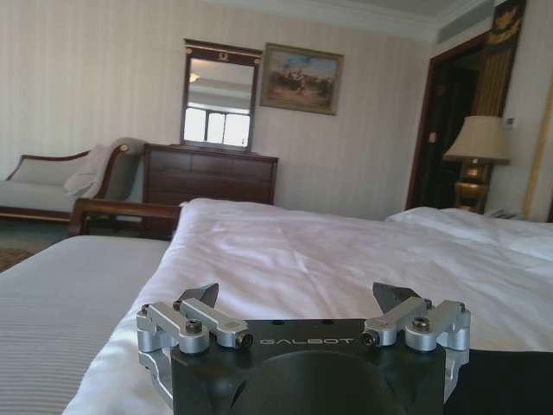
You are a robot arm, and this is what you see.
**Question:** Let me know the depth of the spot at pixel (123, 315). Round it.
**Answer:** 0.8 meters

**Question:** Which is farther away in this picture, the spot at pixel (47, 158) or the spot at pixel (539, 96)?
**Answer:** the spot at pixel (47, 158)

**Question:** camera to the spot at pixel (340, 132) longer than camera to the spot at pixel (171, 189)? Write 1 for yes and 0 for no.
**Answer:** 1

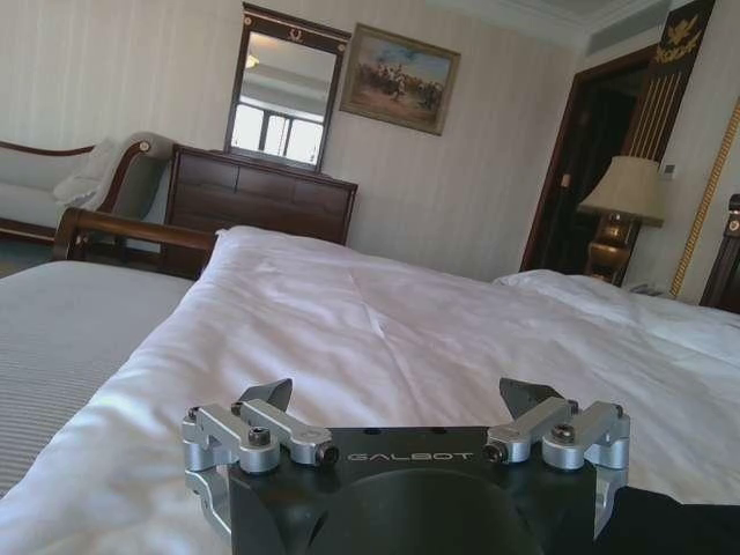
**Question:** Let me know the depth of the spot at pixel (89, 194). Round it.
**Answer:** 2.6 meters

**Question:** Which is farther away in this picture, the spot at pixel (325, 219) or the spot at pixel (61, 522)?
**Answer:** the spot at pixel (325, 219)

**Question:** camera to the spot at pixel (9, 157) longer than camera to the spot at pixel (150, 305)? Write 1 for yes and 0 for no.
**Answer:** 1

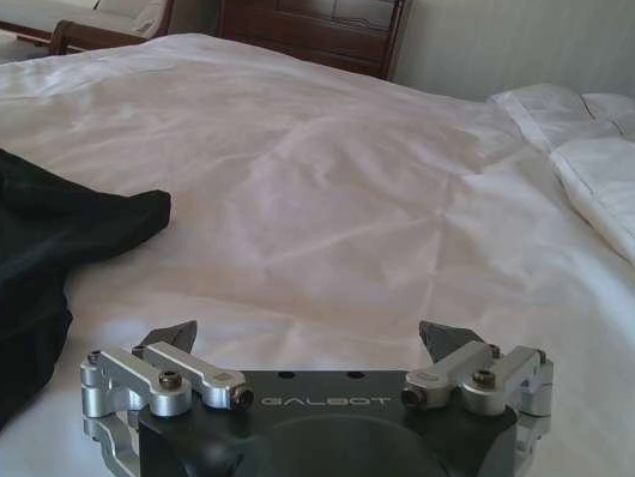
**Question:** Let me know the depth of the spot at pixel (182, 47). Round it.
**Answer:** 1.3 meters

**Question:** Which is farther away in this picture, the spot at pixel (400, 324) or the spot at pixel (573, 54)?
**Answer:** the spot at pixel (573, 54)

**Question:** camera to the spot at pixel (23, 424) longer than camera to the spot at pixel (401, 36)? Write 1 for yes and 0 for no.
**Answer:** 0

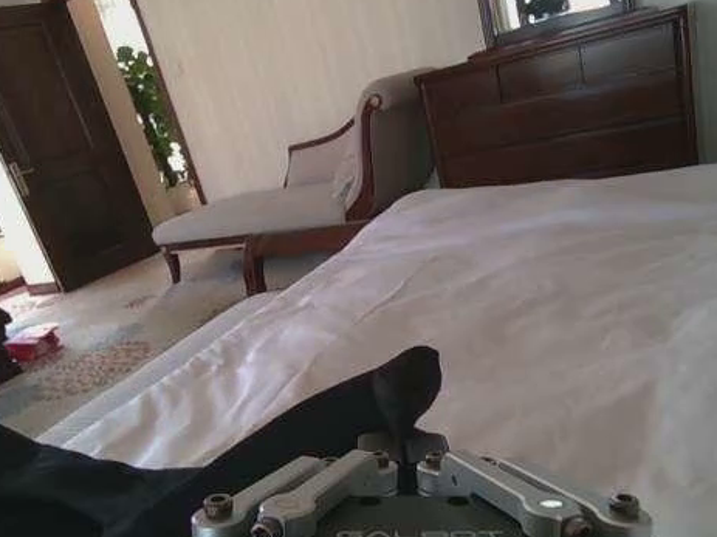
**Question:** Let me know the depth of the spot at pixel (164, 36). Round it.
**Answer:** 4.2 meters

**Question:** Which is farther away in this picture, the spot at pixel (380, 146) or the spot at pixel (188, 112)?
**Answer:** the spot at pixel (188, 112)

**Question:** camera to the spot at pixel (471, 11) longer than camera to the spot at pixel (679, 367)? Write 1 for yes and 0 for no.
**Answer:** 1

